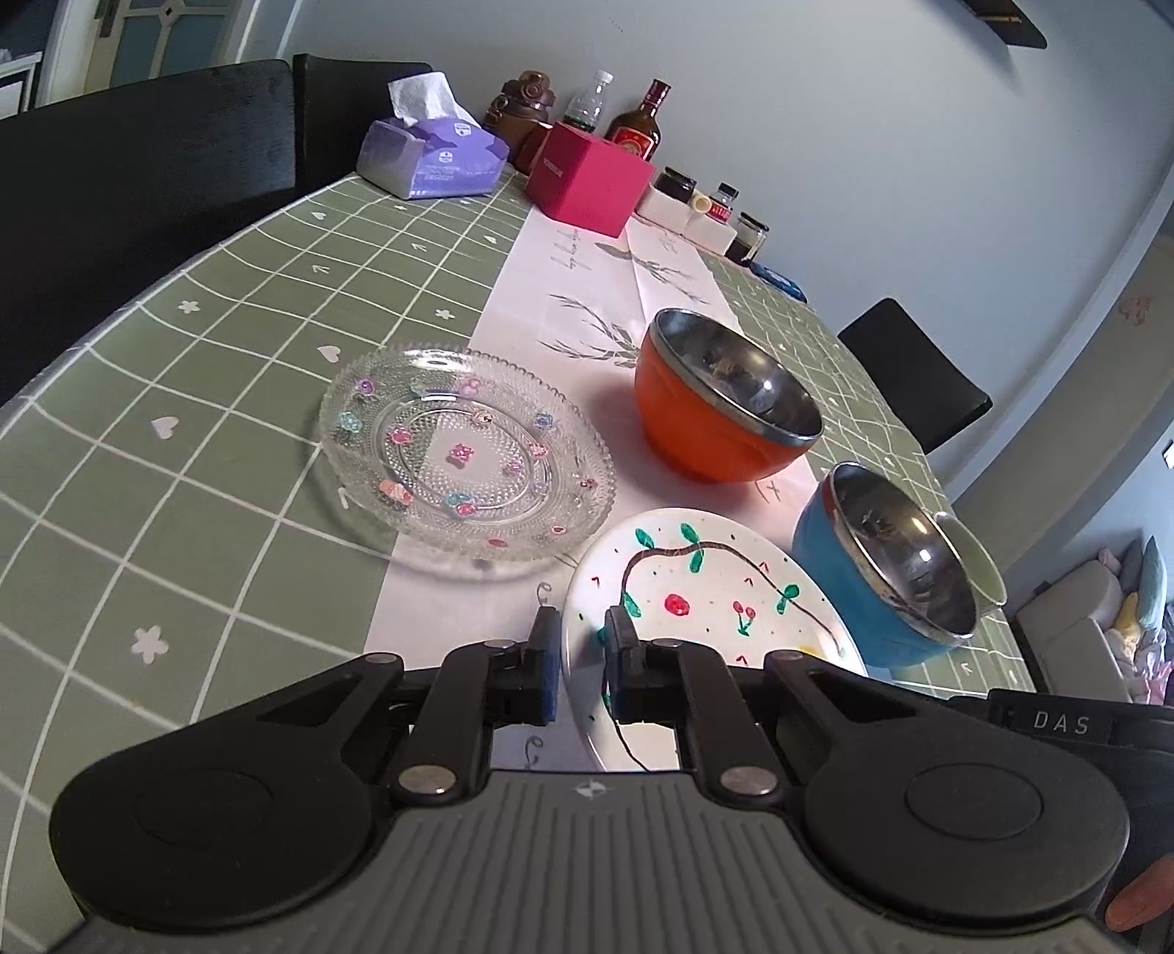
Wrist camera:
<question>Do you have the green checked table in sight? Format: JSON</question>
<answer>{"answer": true}</answer>
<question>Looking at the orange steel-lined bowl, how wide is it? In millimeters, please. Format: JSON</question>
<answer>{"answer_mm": 112}</answer>
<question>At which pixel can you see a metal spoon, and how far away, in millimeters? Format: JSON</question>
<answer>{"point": null, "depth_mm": null}</answer>
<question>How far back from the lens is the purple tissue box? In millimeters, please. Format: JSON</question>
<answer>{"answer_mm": 481}</answer>
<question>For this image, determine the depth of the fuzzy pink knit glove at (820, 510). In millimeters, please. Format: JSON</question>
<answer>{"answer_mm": null}</answer>
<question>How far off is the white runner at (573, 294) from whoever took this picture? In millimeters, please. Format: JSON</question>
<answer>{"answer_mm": 483}</answer>
